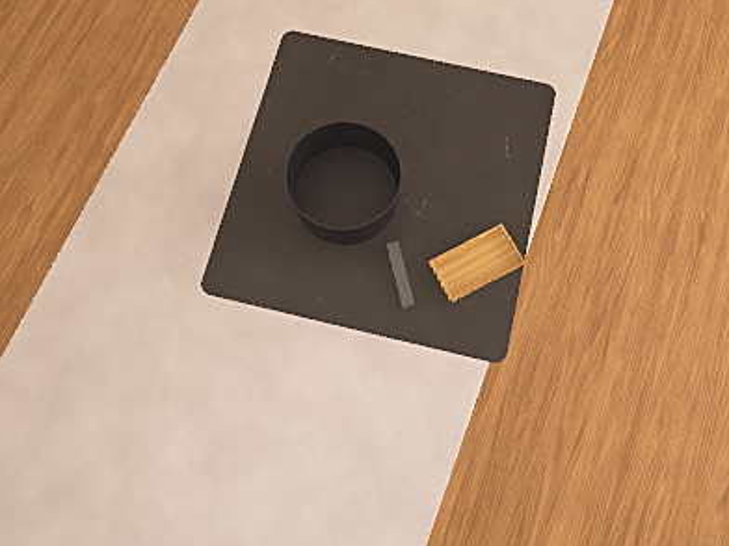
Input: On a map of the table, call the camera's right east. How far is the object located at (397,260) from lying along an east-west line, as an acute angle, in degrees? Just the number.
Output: 77
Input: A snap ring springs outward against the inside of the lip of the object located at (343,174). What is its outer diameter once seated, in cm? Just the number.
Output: 13.3
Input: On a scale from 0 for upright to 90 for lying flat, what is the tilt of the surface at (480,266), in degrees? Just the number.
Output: 89
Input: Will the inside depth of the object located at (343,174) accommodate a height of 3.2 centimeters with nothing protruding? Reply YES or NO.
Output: YES
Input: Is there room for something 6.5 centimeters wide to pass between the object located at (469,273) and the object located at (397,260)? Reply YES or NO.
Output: NO
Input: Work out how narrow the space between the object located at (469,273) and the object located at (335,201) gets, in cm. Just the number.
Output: 6.8
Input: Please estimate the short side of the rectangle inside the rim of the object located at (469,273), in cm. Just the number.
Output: 5.0
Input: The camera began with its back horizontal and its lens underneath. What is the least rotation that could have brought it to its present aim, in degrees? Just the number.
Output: 15
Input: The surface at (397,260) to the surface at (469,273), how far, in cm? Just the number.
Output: 8.8
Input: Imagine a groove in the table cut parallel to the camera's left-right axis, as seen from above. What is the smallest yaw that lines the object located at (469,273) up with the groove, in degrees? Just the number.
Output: 27
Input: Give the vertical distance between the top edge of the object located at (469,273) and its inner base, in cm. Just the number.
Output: 0.9
